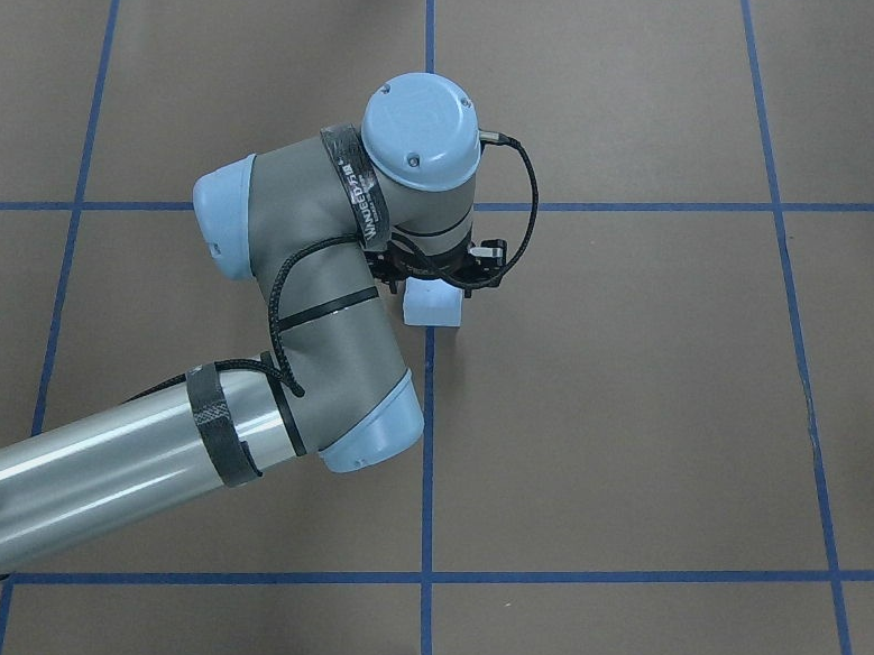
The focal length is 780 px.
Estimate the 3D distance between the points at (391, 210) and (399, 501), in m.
0.364
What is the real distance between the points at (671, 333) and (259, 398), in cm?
50.6
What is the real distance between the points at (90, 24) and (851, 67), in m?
0.951
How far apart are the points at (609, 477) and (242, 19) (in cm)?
70.6
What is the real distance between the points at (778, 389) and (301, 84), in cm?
64.8
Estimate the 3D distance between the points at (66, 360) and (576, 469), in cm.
54.4
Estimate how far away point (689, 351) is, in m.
0.842
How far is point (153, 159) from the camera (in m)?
0.919
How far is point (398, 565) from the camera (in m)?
0.763
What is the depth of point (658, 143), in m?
0.932
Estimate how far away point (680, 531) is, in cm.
77.8
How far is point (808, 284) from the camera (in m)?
0.866
